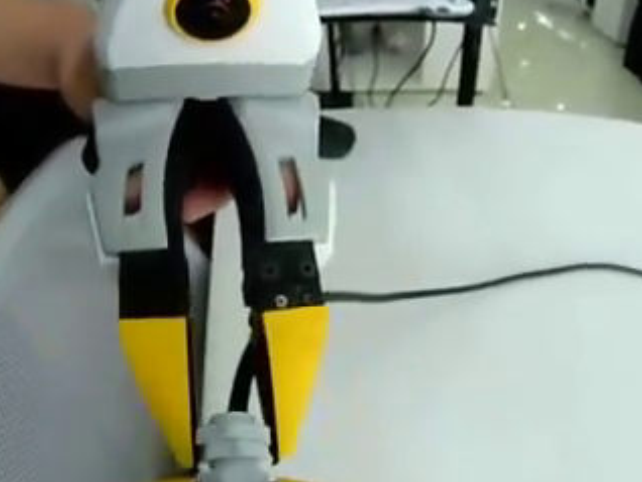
Question: I'd like the distance from the camera to the spot at (53, 333). Reply in plain English.
Answer: Approximately 0.238m.

Question: Tell me if the spot at (271, 178) is nearer to the camera than 0.3m. Answer yes or no.
Answer: Yes

Question: Give an estimate of the distance between the spot at (105, 299) and the spot at (53, 333). Reply in plain English.
Answer: It comes to 0.053m.

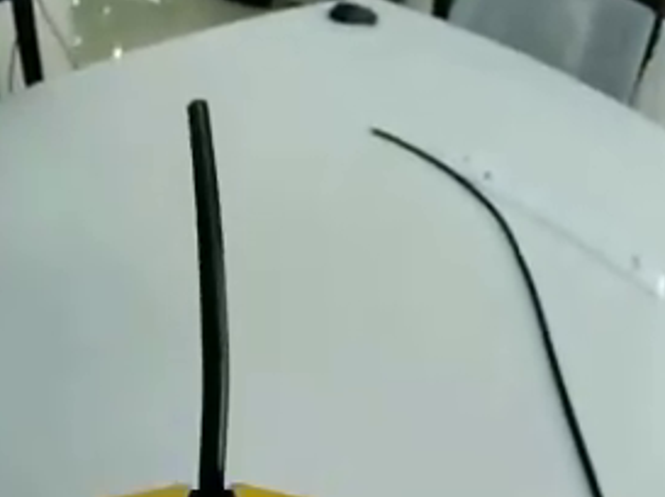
Question: I'd like the distance from the camera to the spot at (130, 257). Reply in plain English.
Answer: Approximately 0.372m.

Question: Tell me if the spot at (351, 105) is nearer to the camera than 1.2m. Answer yes or no.
Answer: Yes

Question: Give an estimate of the distance between the spot at (283, 337) and the spot at (130, 257). Reply in plain English.
Answer: It comes to 0.135m.

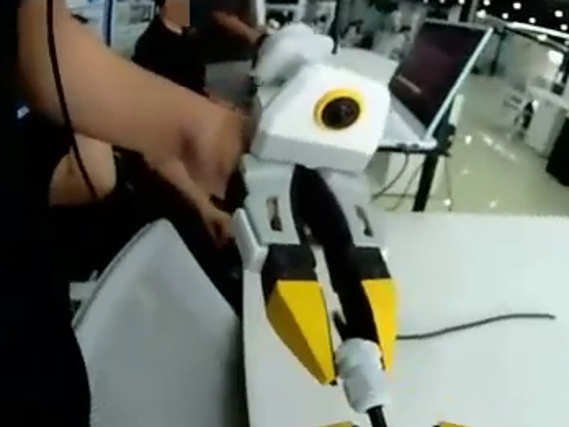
Question: I'd like the distance from the camera to the spot at (288, 172). Reply in plain English.
Answer: Approximately 0.201m.

Question: Tell me if the spot at (362, 12) is nearer to the camera than 9m. Answer yes or no.
Answer: Yes

Question: Give an estimate of the distance between the spot at (414, 233) and the spot at (563, 118). Reply in plain English.
Answer: It comes to 3.532m.

